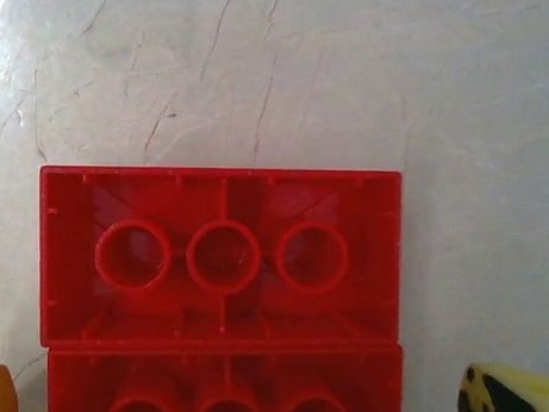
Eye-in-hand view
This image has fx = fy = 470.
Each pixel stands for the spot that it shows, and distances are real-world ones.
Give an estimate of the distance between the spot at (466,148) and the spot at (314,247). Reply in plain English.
The distance of the spot at (466,148) from the spot at (314,247) is about 4.8 cm.
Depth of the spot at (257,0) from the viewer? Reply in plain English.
The spot at (257,0) has a depth from the camera of 10.5 cm.
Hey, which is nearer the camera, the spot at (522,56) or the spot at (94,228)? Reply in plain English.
Looking at the spot at (522,56) and the spot at (94,228), what sits nearer the lens is the spot at (94,228).
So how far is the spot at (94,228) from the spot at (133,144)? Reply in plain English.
The Euclidean distance from the spot at (94,228) to the spot at (133,144) measures 2.3 cm.
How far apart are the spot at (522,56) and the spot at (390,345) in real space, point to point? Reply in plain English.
The 3D distance between the spot at (522,56) and the spot at (390,345) comes to 7.6 cm.
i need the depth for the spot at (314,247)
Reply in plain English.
From the viewpoint of this photo, the spot at (314,247) is 8.9 cm away.
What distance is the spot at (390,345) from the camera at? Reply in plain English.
The spot at (390,345) appears at a camera distance of 8.6 cm.
